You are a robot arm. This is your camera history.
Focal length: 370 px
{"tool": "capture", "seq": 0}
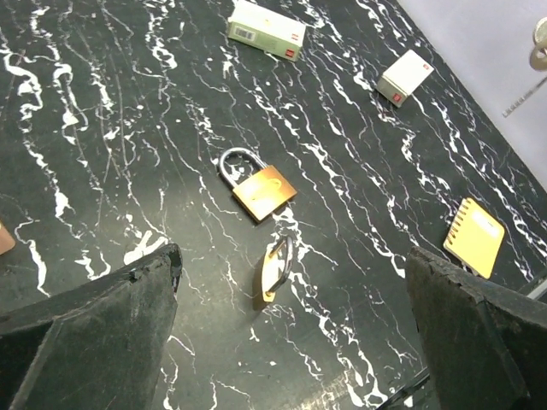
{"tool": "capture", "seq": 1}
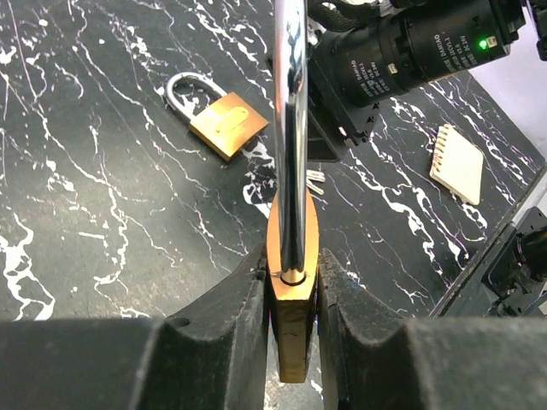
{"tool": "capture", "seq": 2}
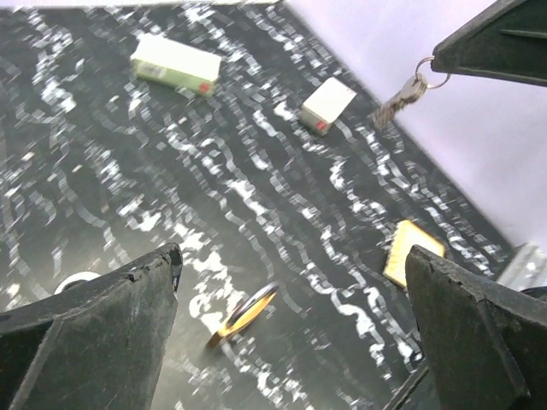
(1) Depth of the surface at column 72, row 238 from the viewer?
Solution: That's 15 inches.
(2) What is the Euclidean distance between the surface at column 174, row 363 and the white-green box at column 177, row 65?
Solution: Roughly 16 inches in a straight line.
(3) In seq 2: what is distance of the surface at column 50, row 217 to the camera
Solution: 15 inches.
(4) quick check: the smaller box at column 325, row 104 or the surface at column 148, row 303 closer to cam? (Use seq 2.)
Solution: The surface at column 148, row 303 is nearer.
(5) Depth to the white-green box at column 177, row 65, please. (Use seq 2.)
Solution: Looks like 21 inches.
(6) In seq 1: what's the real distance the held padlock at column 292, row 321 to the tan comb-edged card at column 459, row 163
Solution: Looks like 19 inches.
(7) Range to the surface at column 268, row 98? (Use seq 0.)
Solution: The camera is 22 inches from the surface at column 268, row 98.
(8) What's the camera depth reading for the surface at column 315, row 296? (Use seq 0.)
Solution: It's about 17 inches away.
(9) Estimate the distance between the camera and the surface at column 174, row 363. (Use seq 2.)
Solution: I'd say 14 inches.
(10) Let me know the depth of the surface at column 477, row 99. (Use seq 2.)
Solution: 25 inches or so.
